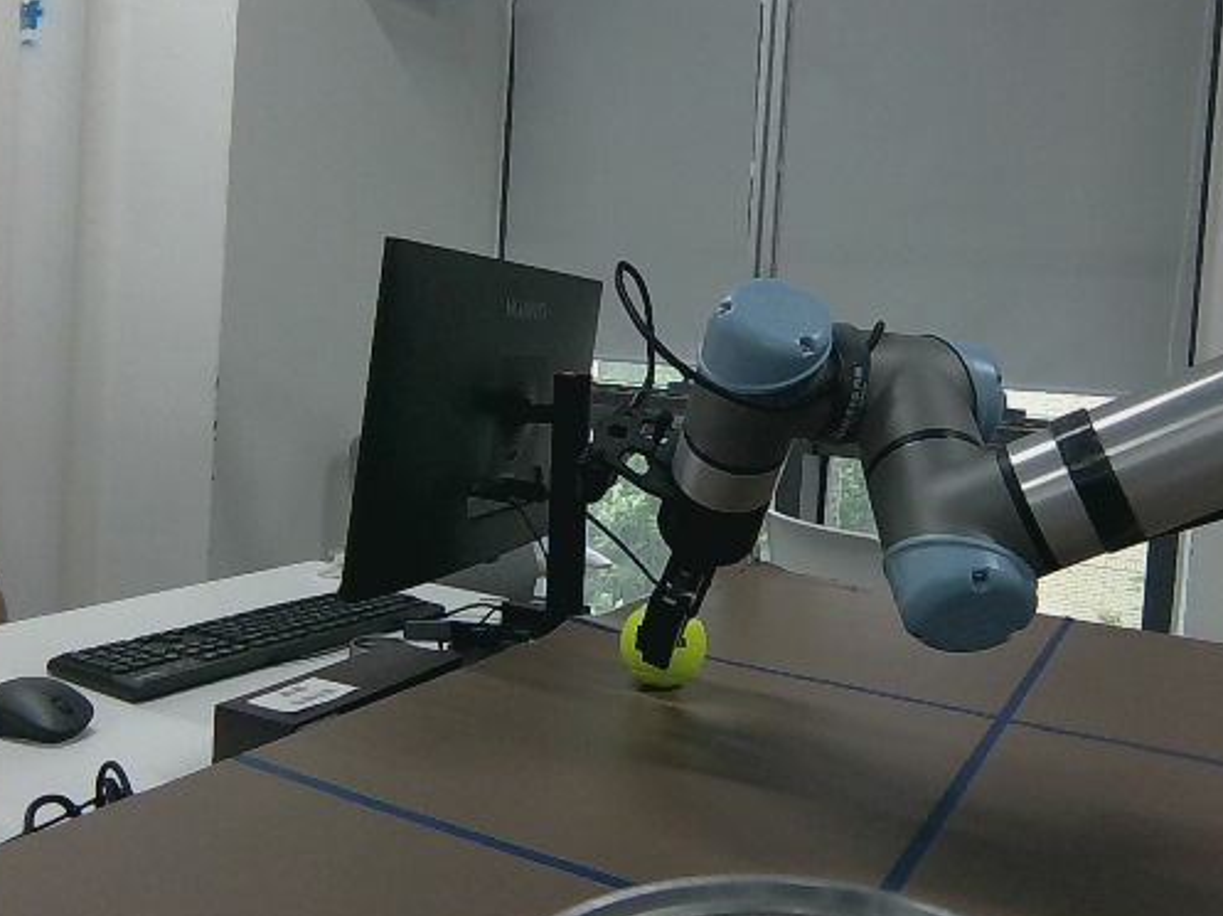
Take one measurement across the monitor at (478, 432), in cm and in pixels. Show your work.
Actual size ~ 31.5 cm
Endpoints: (464, 570), (496, 259)
Size in pixels = sqrt((496 - 464)**2 + (570 - 259)**2) = 313 px
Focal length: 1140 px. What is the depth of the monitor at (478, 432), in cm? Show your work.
Distance = focal length * actual size / size in pixels = 1140 * 31.5 / 313 = 114.7 cm
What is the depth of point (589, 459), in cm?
80.8
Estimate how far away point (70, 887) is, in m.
0.541
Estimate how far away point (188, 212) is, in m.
2.260
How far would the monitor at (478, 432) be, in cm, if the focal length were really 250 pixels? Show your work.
Distance = focal length * actual size / size in pixels = 250 * 31.5 / 313 = 25.2 cm
